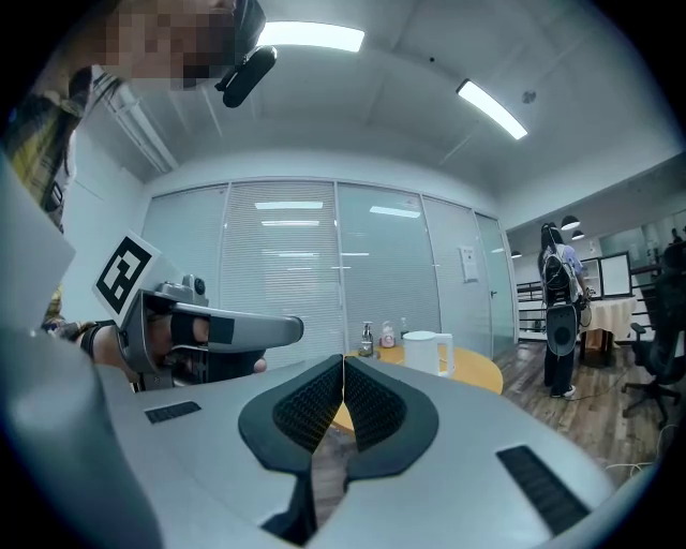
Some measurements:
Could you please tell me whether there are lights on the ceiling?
Yes, there are.
Need depth of the point at (271, 202) from the camera. (Unit: cm)
roughly 140cm
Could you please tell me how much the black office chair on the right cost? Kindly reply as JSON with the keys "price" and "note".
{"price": null, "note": "The photo can't show what the chair cost, so I can't tell."}
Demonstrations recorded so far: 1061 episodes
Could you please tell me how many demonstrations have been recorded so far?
1061 episodes
From where this photo was taken, how far away is the kettle seen at (426, 351)? (Unit: cm)
roughly 53cm
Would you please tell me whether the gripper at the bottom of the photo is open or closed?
It's closed.
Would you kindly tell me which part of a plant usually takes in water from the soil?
The roots.
